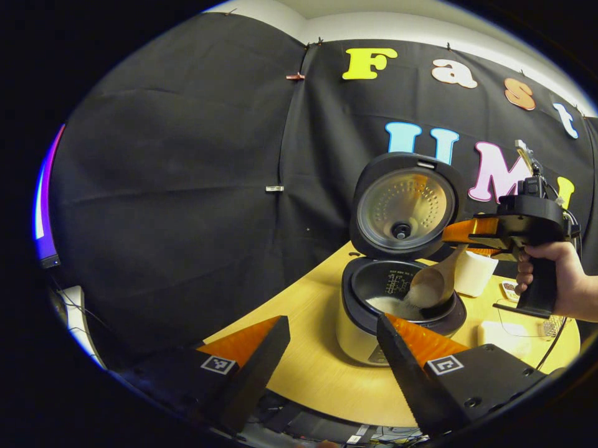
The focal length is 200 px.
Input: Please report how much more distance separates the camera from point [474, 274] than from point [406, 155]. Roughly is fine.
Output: 5 inches
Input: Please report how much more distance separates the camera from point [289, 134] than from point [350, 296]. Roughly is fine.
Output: 25 inches
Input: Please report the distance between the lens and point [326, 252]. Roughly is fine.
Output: 42 inches
